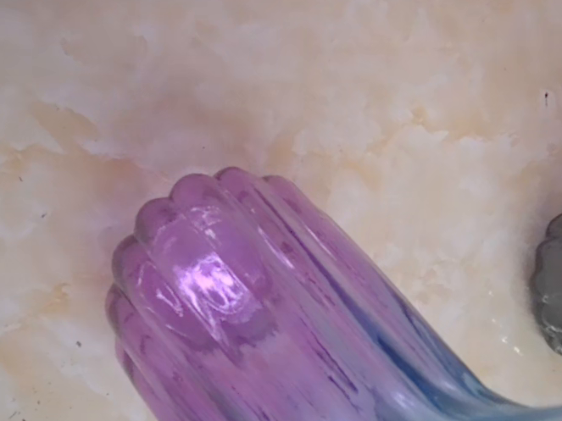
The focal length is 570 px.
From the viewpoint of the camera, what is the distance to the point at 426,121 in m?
0.318

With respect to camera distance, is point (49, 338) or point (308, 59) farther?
point (308, 59)

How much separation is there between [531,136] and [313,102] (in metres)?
0.136

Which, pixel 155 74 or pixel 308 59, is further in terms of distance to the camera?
pixel 308 59

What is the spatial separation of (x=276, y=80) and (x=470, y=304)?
0.157 metres

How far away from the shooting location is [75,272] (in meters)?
0.261

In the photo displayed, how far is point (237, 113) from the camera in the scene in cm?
28.8

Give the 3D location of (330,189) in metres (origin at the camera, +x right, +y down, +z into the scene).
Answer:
(0.026, -0.009, 0.300)

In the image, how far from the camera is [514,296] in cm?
32.9

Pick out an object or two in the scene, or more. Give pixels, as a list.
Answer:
- blue-to-purple glass vase (309, 357)

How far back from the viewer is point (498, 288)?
32.6cm

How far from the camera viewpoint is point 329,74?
0.303m

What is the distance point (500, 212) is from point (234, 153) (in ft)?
0.518

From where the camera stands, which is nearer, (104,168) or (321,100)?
(104,168)

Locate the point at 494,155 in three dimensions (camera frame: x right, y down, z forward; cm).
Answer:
(12.3, -2.8, 33.0)

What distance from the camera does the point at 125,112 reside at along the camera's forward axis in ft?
0.895

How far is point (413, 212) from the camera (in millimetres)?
312

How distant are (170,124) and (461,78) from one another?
0.161 meters
